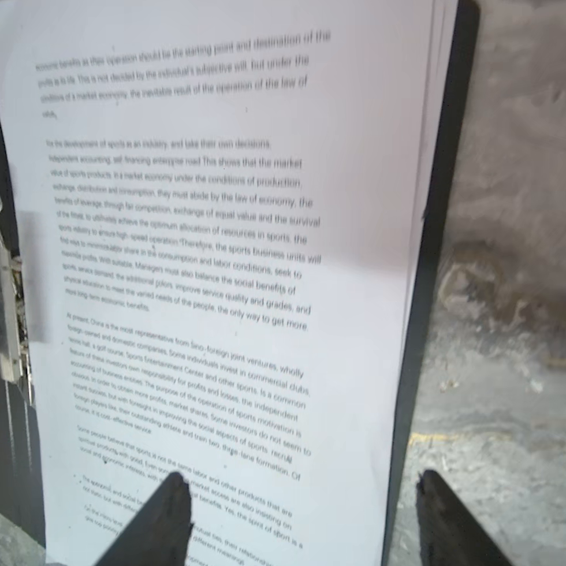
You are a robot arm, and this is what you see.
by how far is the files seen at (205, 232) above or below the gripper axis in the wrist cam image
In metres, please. The files seen at (205, 232) are 0.028 m up.
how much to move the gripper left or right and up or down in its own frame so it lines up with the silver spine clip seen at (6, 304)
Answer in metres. Shift 0.173 m to the left and 0.033 m down.
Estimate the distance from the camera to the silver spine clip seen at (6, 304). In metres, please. Somewhere near 0.232 m.
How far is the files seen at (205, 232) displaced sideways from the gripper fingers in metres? Roughly 0.039 m to the left.
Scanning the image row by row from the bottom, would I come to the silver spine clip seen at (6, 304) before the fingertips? No.
